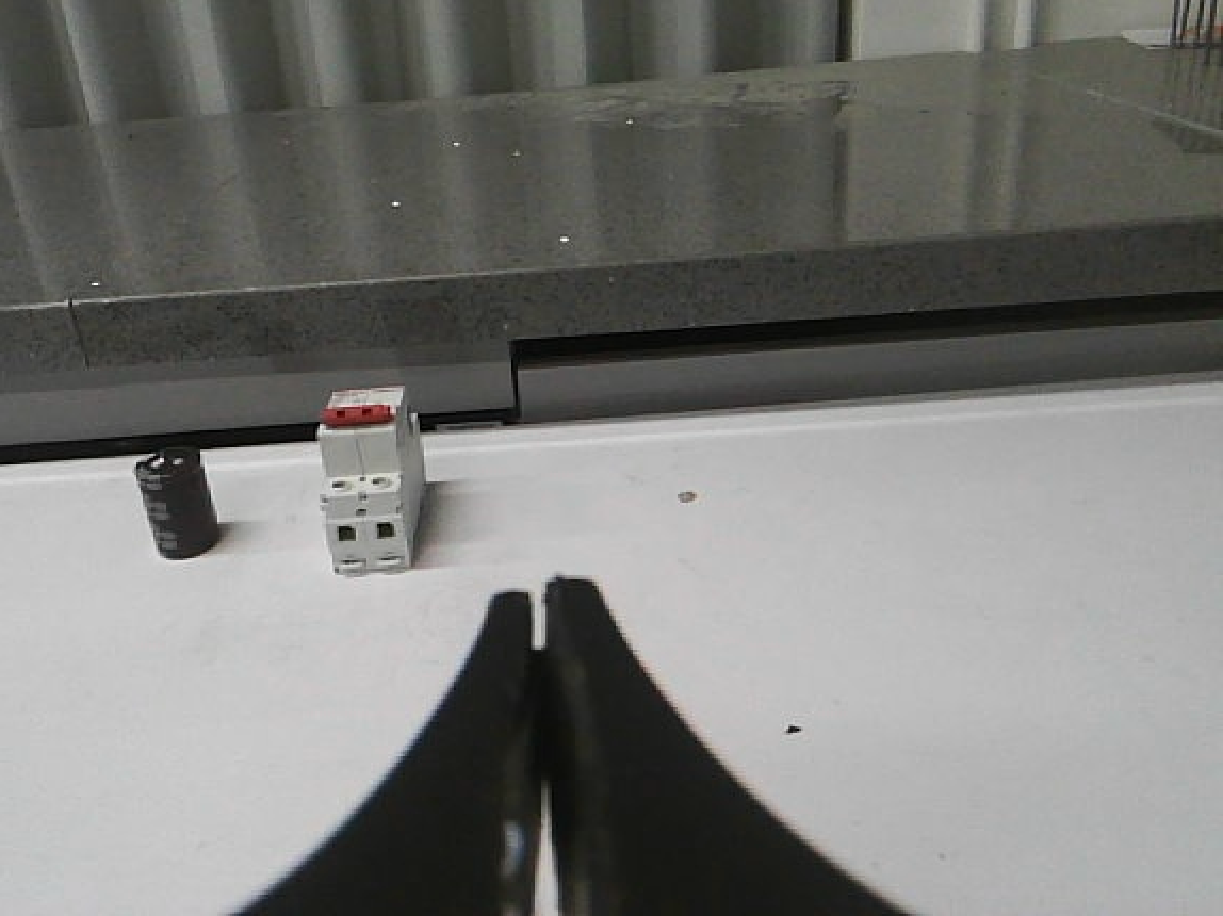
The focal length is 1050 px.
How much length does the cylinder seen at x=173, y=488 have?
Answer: 0.050 meters.
